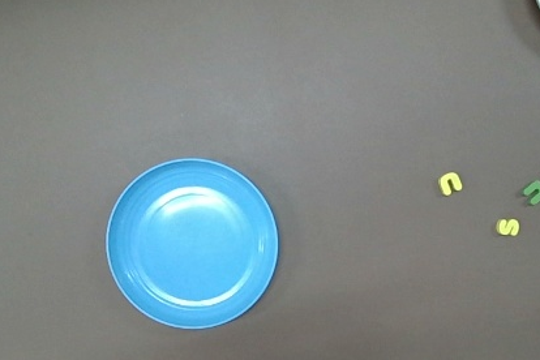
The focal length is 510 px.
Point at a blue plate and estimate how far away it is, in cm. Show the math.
Position in the image: (192, 232)
Edges: (107, 243), (277, 243)
Span in the image = 277 - 107 = 170 px
Physical span ≈ 19.6 cm
Depth = focal length * physical span / span in the image = 510 * 19.6 / 170 = 58.8 cm
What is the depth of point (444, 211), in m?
0.612
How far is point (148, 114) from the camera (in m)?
0.591
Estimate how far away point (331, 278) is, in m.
0.616
